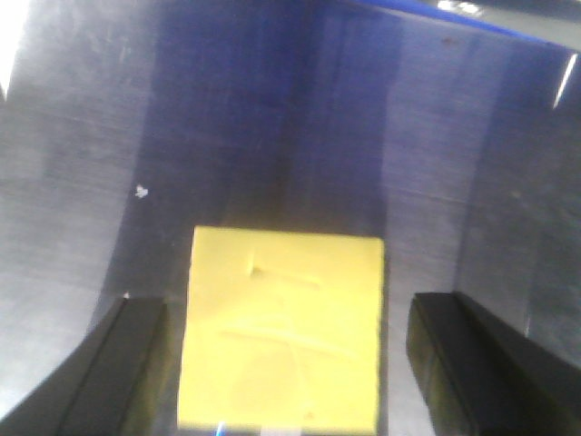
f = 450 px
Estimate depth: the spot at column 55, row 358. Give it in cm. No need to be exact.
18 cm
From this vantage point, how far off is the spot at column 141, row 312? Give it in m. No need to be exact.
0.10 m
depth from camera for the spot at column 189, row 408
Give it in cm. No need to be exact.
13 cm
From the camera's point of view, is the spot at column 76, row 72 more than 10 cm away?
Yes
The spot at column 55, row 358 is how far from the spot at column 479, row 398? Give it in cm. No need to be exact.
16 cm
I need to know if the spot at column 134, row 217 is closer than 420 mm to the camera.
Yes
